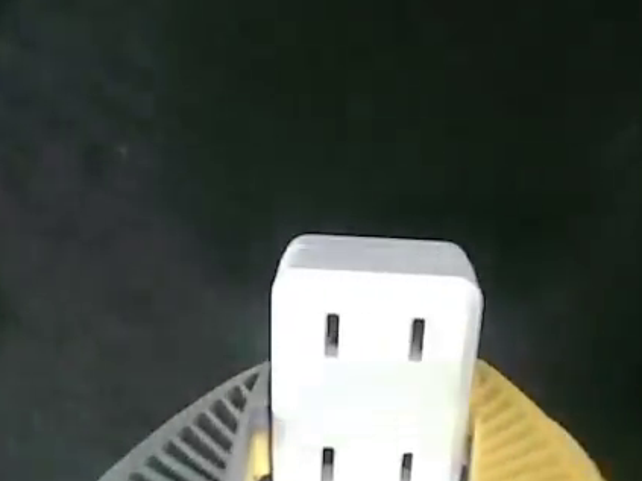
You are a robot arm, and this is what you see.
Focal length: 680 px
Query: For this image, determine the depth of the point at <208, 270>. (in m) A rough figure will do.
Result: Maybe 0.12 m.
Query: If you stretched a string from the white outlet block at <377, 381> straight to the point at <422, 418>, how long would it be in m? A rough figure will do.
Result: The distance is about 0.01 m.
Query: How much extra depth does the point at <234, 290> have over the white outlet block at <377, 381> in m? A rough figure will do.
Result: 0.02 m farther.
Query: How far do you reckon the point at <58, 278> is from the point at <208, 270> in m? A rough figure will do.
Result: Around 0.03 m.
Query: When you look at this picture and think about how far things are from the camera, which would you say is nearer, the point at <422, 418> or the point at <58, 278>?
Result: I'd say the point at <422, 418>.
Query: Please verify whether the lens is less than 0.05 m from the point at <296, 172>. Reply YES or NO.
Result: NO
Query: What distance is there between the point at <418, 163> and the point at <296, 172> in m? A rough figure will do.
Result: Roughly 0.02 m in a straight line.
